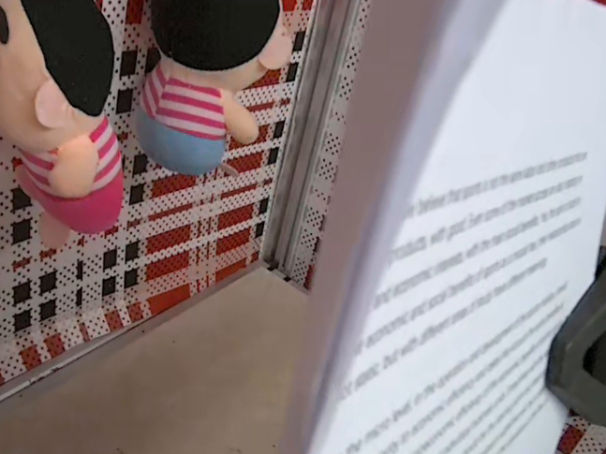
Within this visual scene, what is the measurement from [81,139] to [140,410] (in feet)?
0.926

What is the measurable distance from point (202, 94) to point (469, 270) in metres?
0.442

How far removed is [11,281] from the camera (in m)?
0.596

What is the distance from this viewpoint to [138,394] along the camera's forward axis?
0.625 m

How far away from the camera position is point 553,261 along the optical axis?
0.194 metres

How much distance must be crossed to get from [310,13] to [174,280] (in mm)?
338

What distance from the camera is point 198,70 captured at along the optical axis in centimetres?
54.4

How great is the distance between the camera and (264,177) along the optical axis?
2.854ft

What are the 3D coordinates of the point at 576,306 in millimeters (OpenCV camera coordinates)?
(94, 28, 228)

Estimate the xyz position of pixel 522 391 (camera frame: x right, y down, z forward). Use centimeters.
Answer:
(6.8, 4.9, 19.8)

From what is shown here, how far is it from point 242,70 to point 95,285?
299 millimetres

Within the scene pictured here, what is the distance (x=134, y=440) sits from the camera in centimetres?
57.3

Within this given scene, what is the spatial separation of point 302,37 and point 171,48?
288 millimetres

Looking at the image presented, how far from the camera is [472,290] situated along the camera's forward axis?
0.475ft

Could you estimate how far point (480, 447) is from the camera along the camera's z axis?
0.181 meters

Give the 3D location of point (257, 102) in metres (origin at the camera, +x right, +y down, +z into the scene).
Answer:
(-0.057, -0.130, 0.779)

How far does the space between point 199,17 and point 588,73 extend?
395 millimetres

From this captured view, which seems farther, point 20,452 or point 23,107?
point 20,452

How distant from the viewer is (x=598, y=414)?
0.793ft
